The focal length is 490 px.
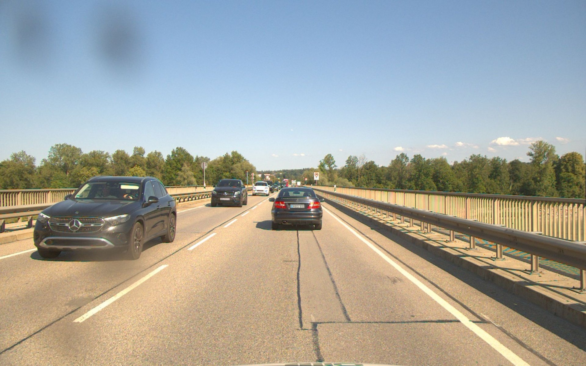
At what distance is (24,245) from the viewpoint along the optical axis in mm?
11511

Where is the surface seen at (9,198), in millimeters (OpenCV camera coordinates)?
(-8734, 531, 14941)

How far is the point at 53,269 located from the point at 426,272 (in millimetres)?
6528

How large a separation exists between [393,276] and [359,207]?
19.9 meters

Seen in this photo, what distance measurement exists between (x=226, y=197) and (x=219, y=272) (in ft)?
74.3

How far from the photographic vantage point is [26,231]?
13168 millimetres

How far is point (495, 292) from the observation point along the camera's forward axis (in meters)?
7.13

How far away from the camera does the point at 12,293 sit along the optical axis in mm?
6728

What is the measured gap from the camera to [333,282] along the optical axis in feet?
25.3

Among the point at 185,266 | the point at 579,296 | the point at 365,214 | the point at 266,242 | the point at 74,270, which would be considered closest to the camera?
the point at 579,296

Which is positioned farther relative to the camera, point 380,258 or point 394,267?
point 380,258

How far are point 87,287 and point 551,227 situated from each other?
819 cm

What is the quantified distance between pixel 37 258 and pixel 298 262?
16.9ft

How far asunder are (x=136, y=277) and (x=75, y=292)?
1217mm

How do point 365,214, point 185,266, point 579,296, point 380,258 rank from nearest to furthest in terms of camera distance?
point 579,296, point 185,266, point 380,258, point 365,214

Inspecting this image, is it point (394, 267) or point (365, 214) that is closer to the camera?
point (394, 267)

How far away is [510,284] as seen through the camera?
23.7 feet

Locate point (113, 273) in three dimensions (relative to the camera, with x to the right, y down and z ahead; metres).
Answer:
(-3.12, 1.51, 8.34)

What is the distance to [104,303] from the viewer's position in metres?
6.20

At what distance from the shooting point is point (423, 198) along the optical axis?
18607mm

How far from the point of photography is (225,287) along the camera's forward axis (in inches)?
292

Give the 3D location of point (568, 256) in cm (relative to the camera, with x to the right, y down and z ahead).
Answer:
(341, 91, 621)

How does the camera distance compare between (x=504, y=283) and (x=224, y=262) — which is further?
(x=224, y=262)
